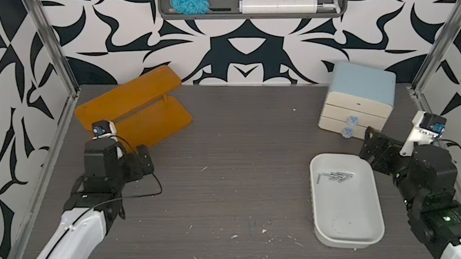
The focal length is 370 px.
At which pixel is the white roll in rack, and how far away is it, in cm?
(247, 5), 91.7 cm
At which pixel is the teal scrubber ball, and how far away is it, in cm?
(183, 0), 92.1 cm
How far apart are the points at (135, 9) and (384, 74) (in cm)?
73.4
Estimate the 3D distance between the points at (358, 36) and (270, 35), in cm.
27.3
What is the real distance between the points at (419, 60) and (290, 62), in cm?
42.2
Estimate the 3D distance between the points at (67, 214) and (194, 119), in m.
0.585
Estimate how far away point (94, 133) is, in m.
0.740
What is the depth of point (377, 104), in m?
0.971
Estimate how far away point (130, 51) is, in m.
1.151
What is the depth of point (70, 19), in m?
1.063
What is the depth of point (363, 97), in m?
0.986
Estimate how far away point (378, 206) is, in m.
0.881
